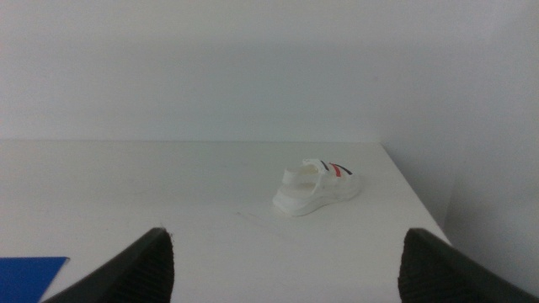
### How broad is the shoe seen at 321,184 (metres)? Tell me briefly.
Side to side, the width of the shoe seen at 321,184 is about 0.061 metres.

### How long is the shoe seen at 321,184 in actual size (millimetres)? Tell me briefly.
Physically, the shoe seen at 321,184 is about 102 millimetres in length.

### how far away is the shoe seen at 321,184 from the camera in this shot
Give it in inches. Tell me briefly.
From the lens, the shoe seen at 321,184 is about 18.0 inches away.

